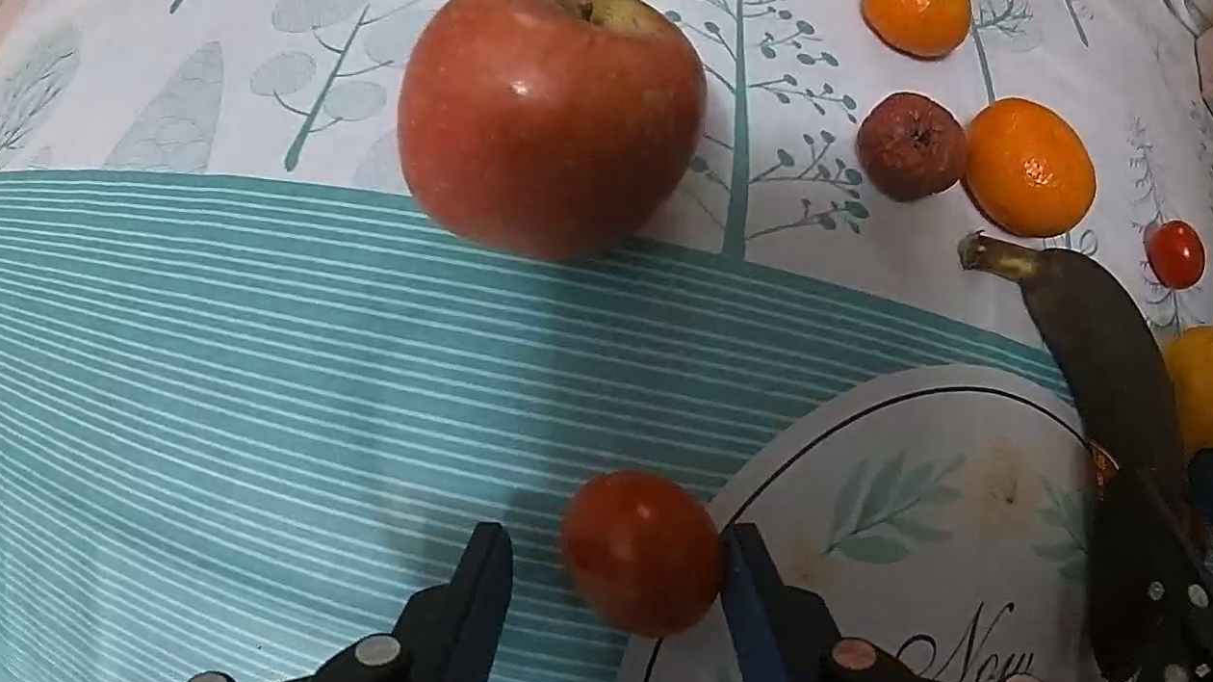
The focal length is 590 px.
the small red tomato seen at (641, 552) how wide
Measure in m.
0.036 m

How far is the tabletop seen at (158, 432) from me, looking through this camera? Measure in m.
0.130 m

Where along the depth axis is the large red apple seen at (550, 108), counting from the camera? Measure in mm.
95 mm

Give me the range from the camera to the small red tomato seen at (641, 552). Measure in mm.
108 mm

